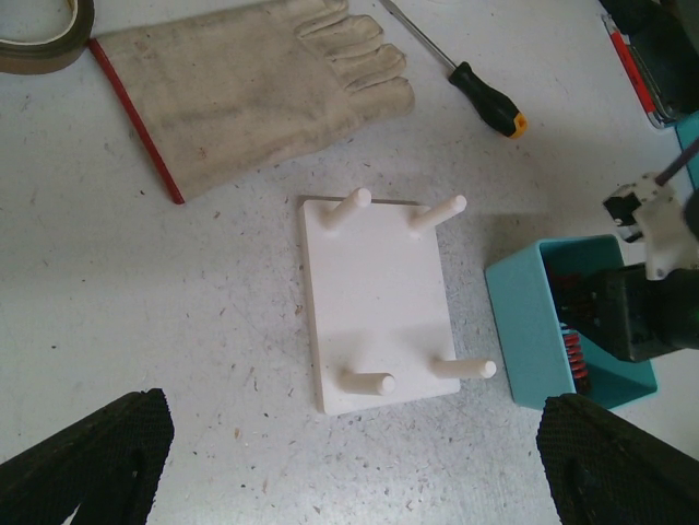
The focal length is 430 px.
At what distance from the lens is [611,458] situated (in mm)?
70

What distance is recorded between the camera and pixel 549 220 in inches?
18.32

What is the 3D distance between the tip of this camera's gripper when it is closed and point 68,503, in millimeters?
55

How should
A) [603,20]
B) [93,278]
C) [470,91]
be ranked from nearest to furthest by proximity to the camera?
[93,278]
[470,91]
[603,20]

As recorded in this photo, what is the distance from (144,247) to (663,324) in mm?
356

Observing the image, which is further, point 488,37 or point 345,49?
point 488,37

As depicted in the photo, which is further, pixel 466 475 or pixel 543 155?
pixel 543 155

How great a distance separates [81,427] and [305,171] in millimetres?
297

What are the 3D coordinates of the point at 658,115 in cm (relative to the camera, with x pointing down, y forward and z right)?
(-22.0, 60.9, 43.7)

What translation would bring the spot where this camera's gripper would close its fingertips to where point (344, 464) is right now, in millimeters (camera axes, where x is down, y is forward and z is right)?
(108, 210, -9)

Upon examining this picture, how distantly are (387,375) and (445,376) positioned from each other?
0.294 feet

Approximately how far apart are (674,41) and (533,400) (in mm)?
637

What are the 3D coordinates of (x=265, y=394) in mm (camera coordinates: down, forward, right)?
(87, 294, -63)

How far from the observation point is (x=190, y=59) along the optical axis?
1.019 ft

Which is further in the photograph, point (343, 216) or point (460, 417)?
point (460, 417)

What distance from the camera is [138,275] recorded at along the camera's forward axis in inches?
10.87

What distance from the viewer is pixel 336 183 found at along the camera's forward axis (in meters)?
0.358

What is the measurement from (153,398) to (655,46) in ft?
2.710

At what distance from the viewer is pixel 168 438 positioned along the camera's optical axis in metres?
0.096

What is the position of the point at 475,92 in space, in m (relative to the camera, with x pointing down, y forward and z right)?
(-0.181, 0.438, 0.123)

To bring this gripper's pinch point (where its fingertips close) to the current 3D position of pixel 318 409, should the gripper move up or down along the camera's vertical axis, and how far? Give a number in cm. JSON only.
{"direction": "down", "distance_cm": 6.8}

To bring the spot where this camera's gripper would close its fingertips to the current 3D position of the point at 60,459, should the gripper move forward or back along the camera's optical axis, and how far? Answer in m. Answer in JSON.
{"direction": "back", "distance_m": 0.034}

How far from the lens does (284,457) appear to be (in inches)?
11.37

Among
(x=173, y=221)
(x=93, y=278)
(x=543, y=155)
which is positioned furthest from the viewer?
(x=543, y=155)

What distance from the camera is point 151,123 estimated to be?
287 millimetres

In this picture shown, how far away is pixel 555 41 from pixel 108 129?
545 mm

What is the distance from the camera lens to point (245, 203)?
0.319 m
